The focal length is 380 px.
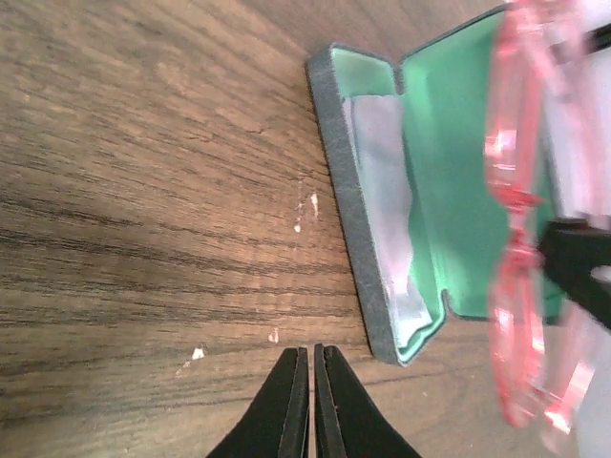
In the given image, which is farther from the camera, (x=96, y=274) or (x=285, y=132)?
(x=285, y=132)

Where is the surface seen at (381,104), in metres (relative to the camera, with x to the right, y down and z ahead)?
(0.039, -0.070, 0.203)

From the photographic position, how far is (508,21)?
0.355 ft

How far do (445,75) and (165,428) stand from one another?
20.7 cm

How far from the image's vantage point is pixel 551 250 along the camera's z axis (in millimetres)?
122

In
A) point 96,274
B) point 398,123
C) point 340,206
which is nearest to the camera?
point 96,274

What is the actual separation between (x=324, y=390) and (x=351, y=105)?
6.19 inches

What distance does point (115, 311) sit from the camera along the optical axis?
0.345 feet

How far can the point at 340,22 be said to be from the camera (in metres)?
0.21

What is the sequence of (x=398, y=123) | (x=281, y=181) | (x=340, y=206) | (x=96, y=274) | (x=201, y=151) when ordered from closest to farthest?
1. (x=96, y=274)
2. (x=201, y=151)
3. (x=281, y=181)
4. (x=340, y=206)
5. (x=398, y=123)

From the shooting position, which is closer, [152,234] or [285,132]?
[152,234]

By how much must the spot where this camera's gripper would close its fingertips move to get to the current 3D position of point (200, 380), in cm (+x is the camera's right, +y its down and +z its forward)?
(-3.6, 1.4, 2.7)

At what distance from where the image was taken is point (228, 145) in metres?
0.14

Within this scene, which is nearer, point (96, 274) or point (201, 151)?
point (96, 274)

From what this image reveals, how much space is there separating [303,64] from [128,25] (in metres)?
0.09

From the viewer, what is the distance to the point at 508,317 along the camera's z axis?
0.14 m

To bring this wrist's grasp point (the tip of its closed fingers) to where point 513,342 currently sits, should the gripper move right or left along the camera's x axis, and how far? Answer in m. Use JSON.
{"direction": "right", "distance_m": 0.074}

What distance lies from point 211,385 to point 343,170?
0.358 feet

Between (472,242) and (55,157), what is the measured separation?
0.20 meters

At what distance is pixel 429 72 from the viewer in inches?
8.20

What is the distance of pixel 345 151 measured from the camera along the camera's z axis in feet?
0.58

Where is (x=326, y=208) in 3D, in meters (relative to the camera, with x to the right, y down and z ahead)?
(0.009, -0.012, 0.182)

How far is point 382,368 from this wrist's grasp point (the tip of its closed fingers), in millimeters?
119

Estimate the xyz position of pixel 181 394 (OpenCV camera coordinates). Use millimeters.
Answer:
(-40, 51, 117)

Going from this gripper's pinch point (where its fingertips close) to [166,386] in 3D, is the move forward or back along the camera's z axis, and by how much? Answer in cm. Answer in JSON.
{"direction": "forward", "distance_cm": 1.8}

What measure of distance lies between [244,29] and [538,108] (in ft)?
0.38

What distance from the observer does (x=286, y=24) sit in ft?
0.58
